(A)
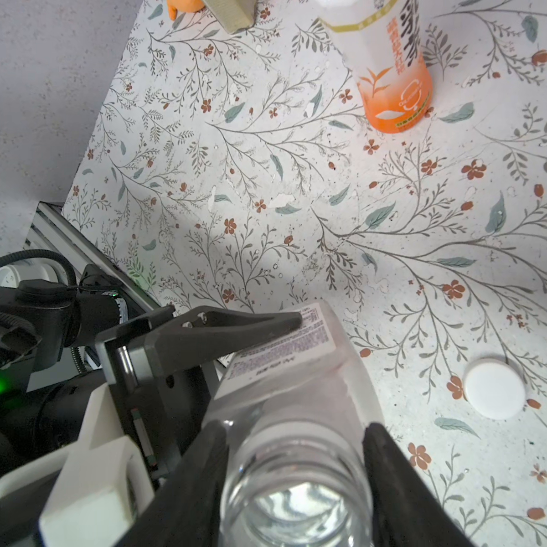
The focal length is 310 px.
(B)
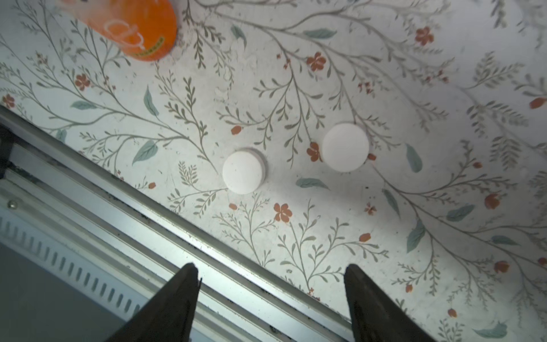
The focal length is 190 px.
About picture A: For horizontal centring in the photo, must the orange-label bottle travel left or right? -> left
